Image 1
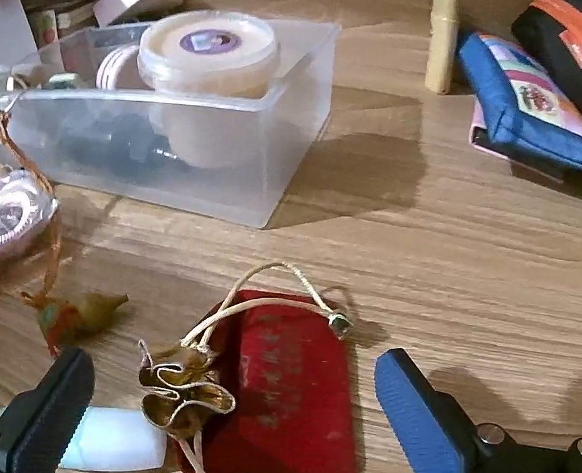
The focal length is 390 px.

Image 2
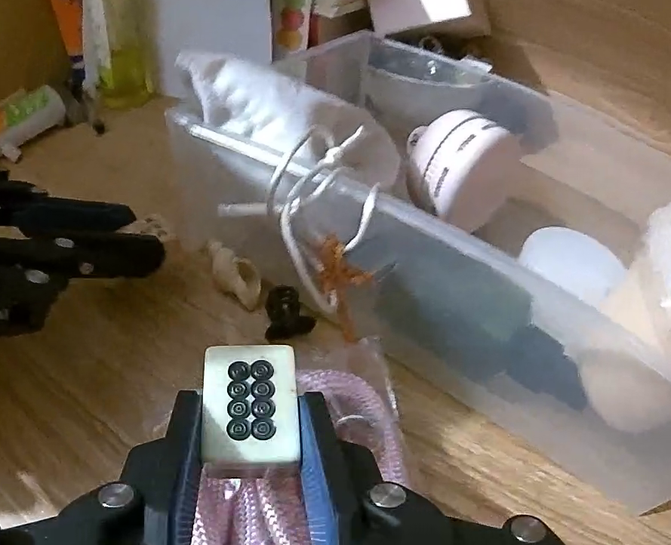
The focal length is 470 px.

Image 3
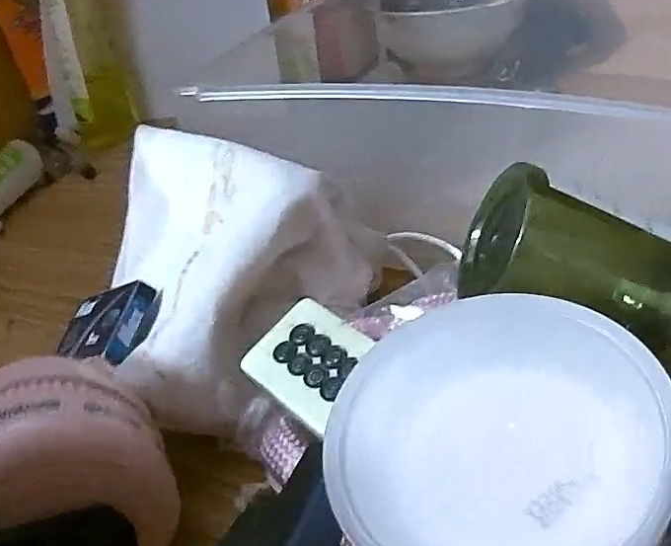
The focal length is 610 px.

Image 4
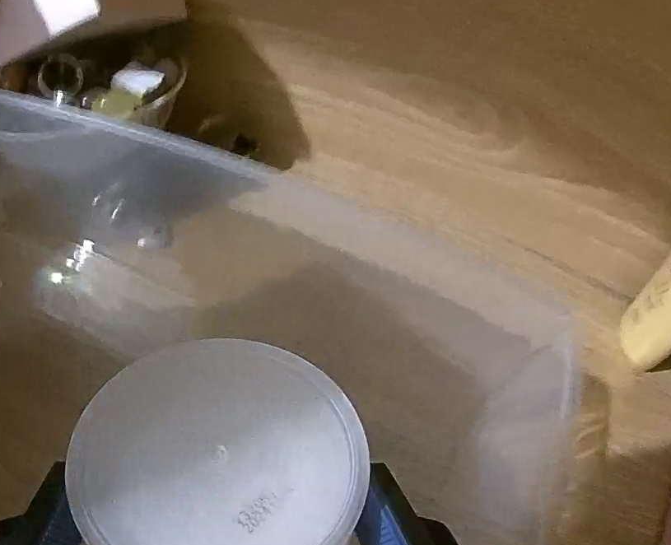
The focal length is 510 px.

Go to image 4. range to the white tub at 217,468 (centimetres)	9.2
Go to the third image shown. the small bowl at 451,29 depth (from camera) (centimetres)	31.2
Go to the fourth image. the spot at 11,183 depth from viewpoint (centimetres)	20.1
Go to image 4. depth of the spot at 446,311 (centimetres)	15.6
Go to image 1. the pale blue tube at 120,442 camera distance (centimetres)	10.4
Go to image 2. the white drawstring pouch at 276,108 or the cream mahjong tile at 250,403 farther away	white drawstring pouch
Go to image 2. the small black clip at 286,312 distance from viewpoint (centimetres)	19.2
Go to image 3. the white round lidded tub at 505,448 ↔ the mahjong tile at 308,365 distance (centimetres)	5.5
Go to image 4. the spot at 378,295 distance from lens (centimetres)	16.4
